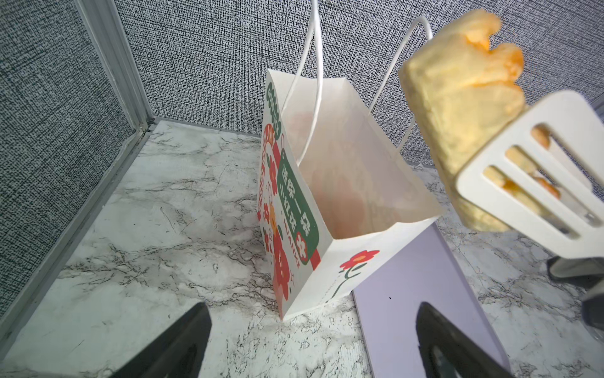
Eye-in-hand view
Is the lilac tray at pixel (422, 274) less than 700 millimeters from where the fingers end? yes
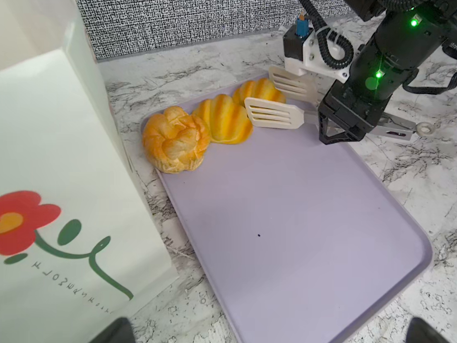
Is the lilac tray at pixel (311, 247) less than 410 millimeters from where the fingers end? yes
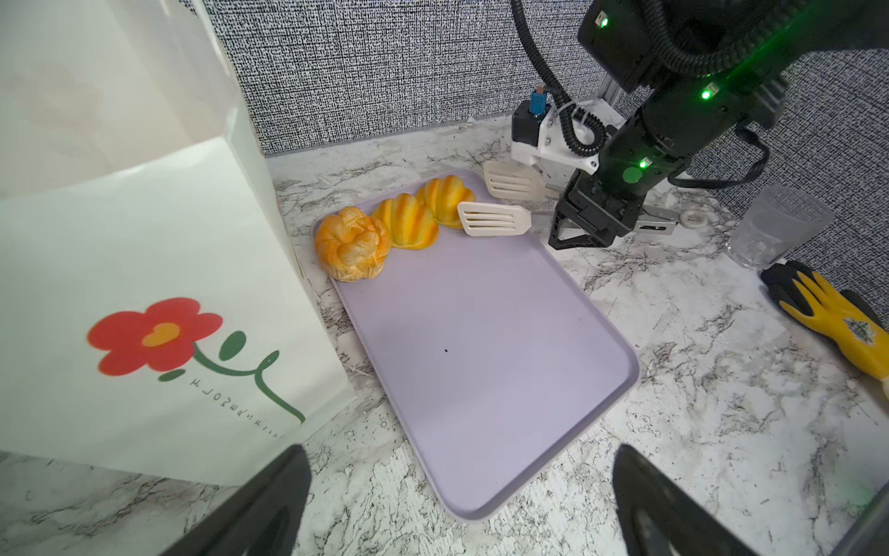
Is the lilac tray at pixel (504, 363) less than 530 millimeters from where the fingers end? yes
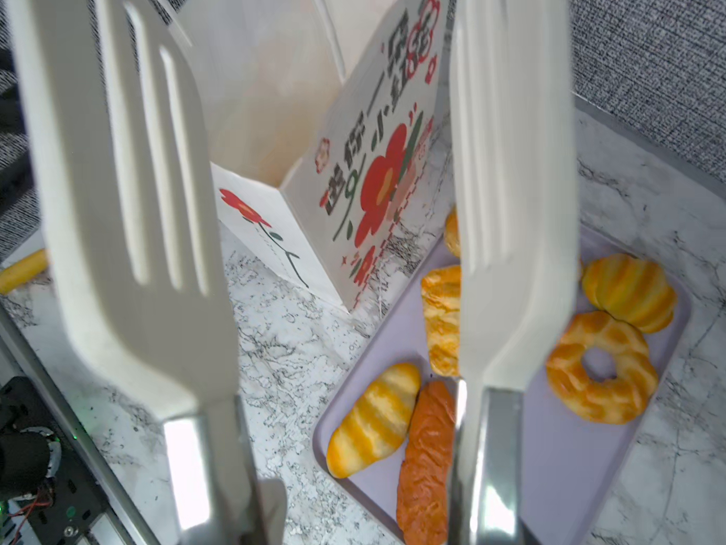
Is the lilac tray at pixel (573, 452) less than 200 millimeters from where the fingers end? no
